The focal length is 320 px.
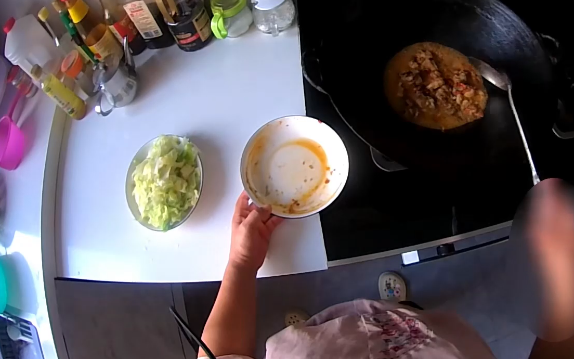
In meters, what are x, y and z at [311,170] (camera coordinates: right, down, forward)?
(0.044, -0.017, 0.561)

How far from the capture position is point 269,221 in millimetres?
552

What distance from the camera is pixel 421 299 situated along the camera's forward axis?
1.20 m

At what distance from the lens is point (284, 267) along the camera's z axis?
53.2 centimetres

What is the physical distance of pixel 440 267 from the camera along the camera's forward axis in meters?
1.20

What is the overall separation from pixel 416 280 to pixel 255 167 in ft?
3.18

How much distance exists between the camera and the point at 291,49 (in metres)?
0.66

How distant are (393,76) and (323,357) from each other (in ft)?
1.52

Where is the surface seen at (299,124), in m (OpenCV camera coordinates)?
(0.023, -0.099, 0.579)

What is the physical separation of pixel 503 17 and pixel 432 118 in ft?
0.84

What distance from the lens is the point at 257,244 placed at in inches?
20.16

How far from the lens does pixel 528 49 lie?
416 mm

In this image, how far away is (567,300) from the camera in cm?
24.9

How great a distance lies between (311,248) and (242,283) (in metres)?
0.14

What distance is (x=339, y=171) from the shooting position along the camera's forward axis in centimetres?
54.3

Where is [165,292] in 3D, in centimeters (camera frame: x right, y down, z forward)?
(-51.6, 44.7, 117.0)
